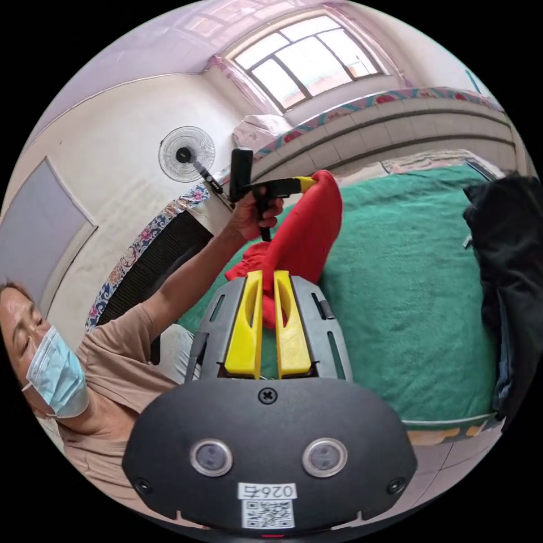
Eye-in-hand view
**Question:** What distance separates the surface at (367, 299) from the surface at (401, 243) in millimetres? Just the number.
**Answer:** 248

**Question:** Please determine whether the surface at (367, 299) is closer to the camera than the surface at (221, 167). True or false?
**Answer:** true

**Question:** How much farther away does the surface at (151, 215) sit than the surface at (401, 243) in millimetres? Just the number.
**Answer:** 1259

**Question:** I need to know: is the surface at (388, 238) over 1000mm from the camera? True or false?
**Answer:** false

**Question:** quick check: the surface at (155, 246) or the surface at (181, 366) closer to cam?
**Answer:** surface at (181, 366)

